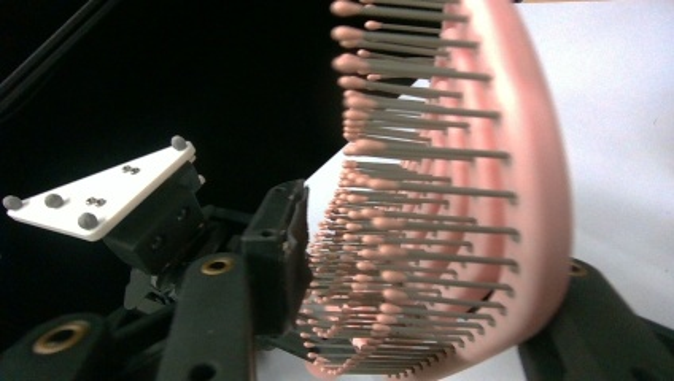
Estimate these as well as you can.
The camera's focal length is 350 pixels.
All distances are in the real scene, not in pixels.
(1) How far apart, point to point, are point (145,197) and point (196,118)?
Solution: 0.919 m
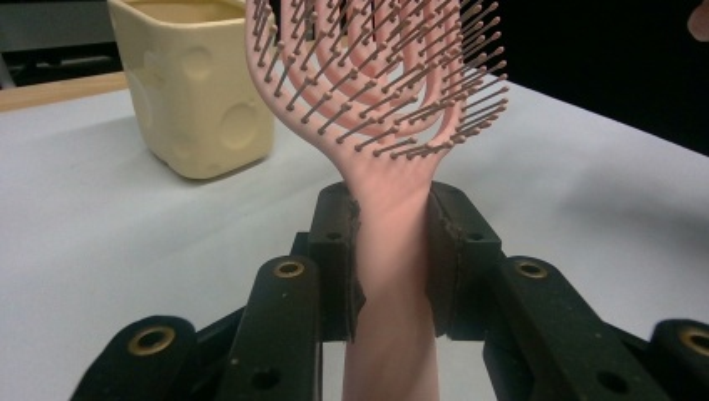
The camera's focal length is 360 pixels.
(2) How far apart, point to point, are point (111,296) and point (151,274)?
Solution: 0.021 m
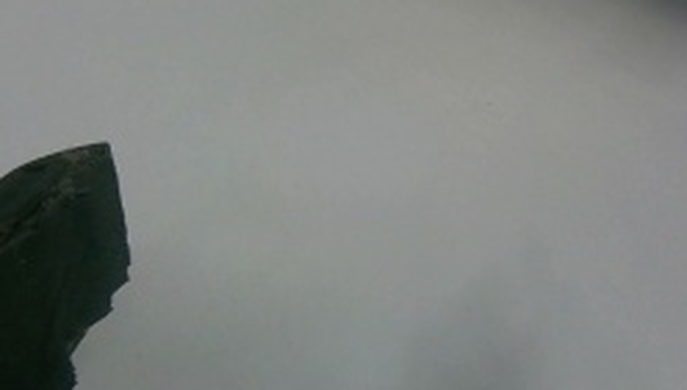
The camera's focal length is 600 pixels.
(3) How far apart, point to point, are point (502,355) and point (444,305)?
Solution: 0.019 m
